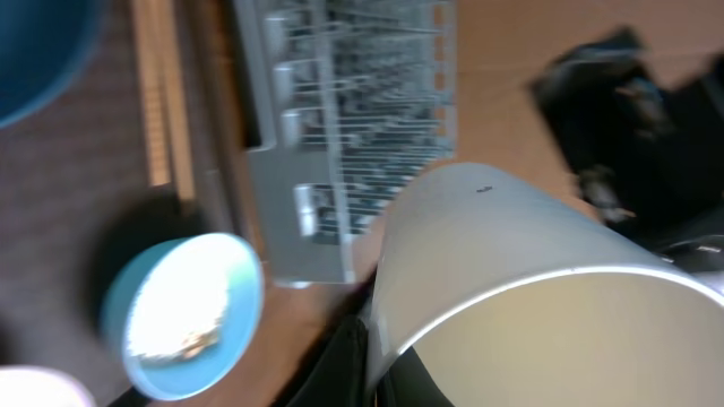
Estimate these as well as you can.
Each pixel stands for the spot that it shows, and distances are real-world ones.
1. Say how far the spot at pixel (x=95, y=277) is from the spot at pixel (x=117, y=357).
6 centimeters
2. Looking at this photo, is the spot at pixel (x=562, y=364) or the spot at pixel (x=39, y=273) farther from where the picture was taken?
the spot at pixel (x=39, y=273)
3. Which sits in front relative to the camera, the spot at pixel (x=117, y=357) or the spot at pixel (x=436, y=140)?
the spot at pixel (x=117, y=357)
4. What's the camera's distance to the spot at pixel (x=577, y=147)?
24 centimeters
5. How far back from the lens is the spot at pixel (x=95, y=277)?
24 centimeters
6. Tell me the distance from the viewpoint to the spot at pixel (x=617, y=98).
23 centimeters
